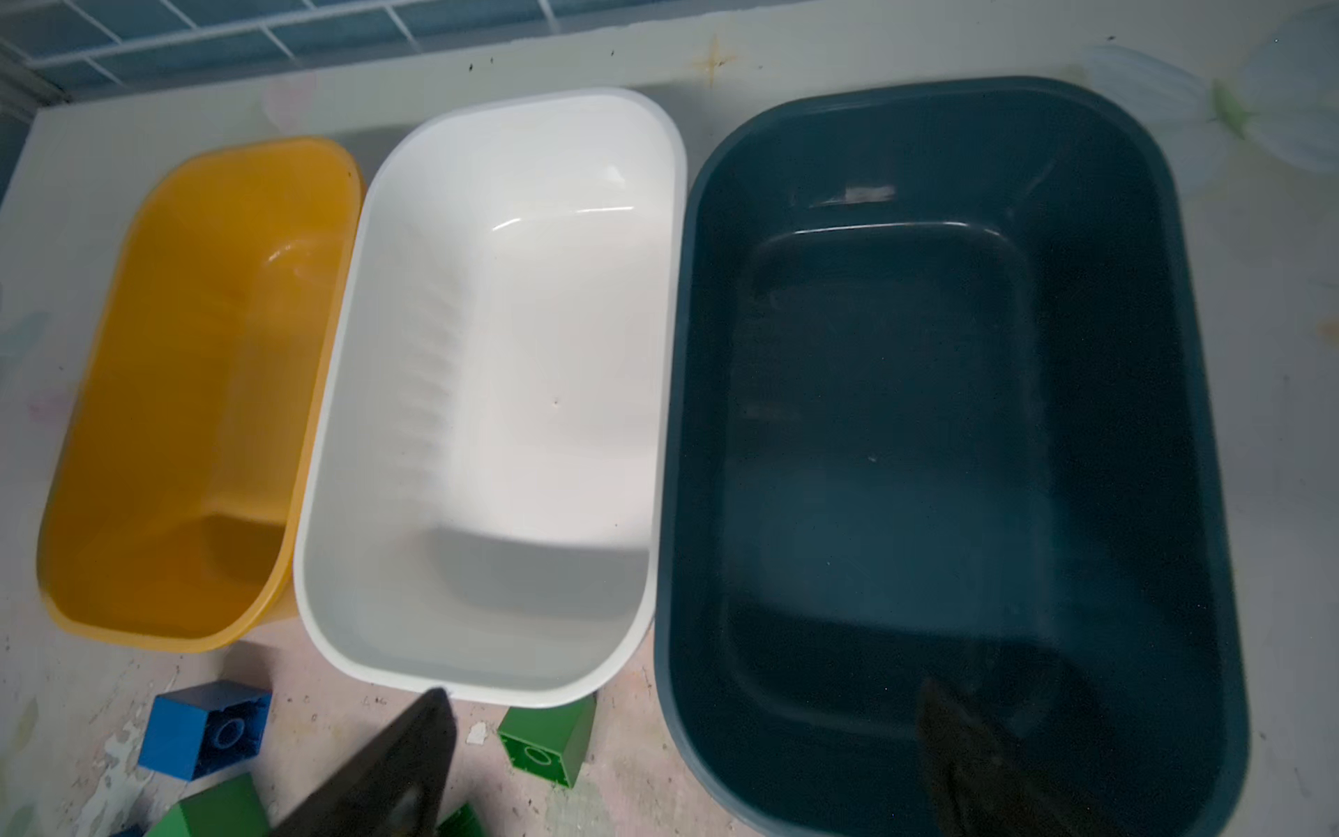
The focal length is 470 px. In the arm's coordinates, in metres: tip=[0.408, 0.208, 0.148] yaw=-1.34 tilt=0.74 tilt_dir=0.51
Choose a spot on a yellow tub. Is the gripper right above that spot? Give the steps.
Yellow tub: at (180, 407)
Spot straight below the gripper: (744, 624)
Gap right in the picture ~ -0.333 m
Gap up in the picture ~ 0.110 m
Picture right, in the arm's axes = (cos(yaw), sin(yaw)) = (cos(-1.34), sin(-1.34)) = (0.229, -0.973)
Picture up, in the arm's axes = (-sin(yaw), cos(yaw)) = (0.973, 0.229)
Move = gap right * picture right + gap up * picture up = -0.333 * (0.229, -0.973) + 0.110 * (0.973, 0.229) = (0.031, 0.349) m
Goal = tip + move = (0.408, 0.208) + (0.031, 0.349) = (0.439, 0.557) m
Distance to move = sqrt(0.031**2 + 0.349**2) = 0.350 m
Lined up (within 0.02 m)? 0.350 >= 0.02, so no
